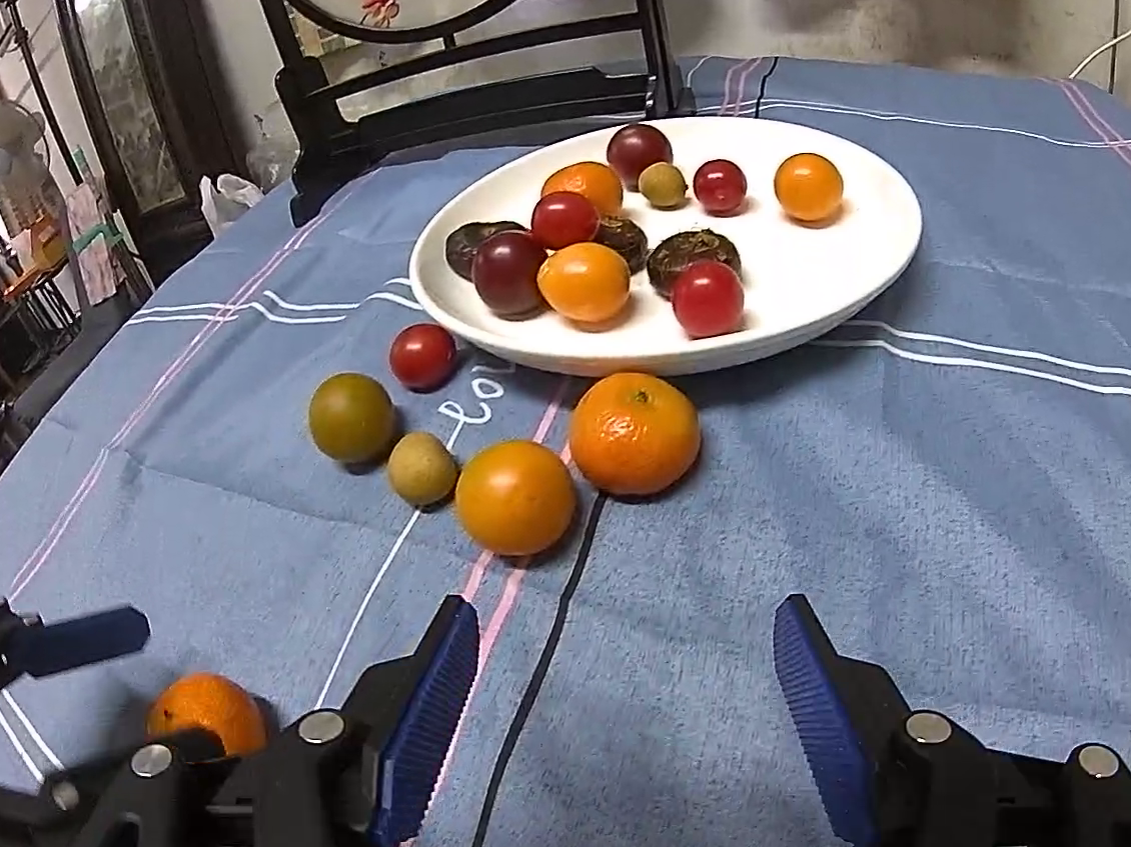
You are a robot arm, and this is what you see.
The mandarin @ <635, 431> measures 4 cm across.
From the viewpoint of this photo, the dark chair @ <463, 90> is 45 cm away.
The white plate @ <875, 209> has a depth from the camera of 29 cm.
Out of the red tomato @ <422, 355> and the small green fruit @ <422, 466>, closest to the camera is the small green fruit.
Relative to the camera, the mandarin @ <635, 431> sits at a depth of 19 cm.
